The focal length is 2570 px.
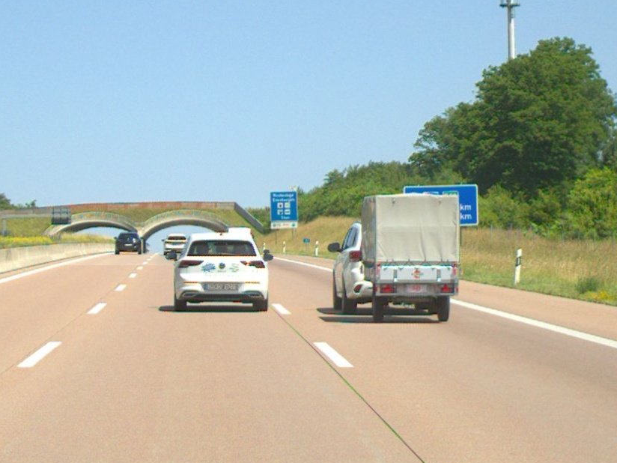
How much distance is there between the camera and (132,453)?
1681 cm

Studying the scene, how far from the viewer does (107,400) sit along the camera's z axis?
2186cm

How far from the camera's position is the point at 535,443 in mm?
17778

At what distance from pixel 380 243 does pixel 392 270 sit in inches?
84.6

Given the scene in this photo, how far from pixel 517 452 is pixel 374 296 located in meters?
27.6

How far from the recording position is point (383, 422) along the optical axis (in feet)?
63.6

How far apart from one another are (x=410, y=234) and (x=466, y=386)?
16221mm

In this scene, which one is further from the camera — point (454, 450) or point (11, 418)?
point (11, 418)

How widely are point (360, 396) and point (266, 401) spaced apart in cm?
93

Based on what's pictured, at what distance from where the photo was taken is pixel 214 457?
16.6m

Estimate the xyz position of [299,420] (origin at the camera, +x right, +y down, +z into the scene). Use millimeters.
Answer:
(-70, 1437, 19645)

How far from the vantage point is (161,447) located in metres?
17.3

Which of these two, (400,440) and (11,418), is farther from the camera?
(11,418)

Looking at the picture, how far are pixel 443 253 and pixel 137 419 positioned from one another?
67.8 feet

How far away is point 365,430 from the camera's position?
1881cm

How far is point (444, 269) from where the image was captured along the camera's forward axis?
131ft

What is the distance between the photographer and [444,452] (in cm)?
1701

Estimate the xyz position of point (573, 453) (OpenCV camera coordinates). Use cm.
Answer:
(176, 146, 1706)

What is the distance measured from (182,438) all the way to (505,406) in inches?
165

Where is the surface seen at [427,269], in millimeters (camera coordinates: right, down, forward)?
(1854, 591, 40055)
